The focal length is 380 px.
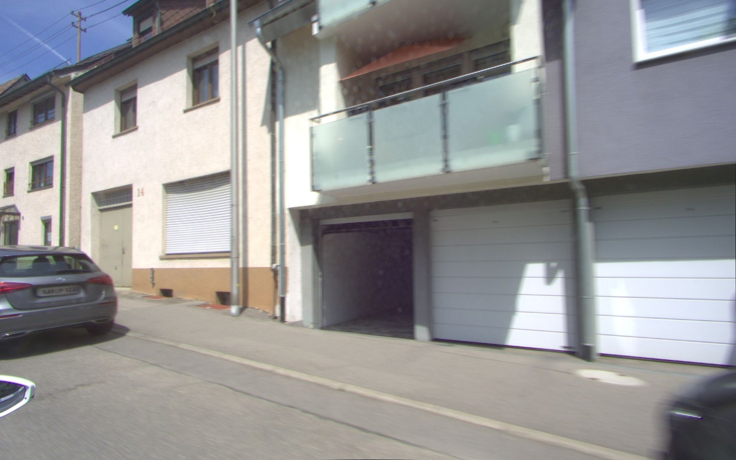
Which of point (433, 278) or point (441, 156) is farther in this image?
point (433, 278)

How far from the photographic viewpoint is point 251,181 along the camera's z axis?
837 centimetres

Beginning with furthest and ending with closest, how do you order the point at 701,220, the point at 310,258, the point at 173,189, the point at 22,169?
the point at 22,169
the point at 173,189
the point at 310,258
the point at 701,220

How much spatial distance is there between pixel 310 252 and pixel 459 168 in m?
3.84

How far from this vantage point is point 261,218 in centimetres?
817

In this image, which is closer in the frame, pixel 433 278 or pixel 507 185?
pixel 507 185

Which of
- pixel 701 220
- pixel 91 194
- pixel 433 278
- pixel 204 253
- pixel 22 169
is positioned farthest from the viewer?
pixel 22 169

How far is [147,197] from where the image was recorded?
10.5 meters

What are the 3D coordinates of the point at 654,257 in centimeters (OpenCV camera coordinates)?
(395, 28, 519)

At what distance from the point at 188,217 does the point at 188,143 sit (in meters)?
1.80

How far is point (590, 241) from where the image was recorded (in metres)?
5.27

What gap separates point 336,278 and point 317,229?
54.2 inches

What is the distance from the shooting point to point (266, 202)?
811cm

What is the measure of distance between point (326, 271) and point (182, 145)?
5.03 m

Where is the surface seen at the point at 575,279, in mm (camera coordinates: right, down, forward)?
(3101, 615, 5640)

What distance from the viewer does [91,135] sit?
484 inches

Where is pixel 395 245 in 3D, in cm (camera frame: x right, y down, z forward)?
(82, 24, 1147)

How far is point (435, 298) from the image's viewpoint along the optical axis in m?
6.71

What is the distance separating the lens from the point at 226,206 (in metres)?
8.93

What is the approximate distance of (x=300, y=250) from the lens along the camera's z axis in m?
7.96

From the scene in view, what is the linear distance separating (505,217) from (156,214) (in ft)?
29.5

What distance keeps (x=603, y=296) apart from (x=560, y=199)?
1.49 meters
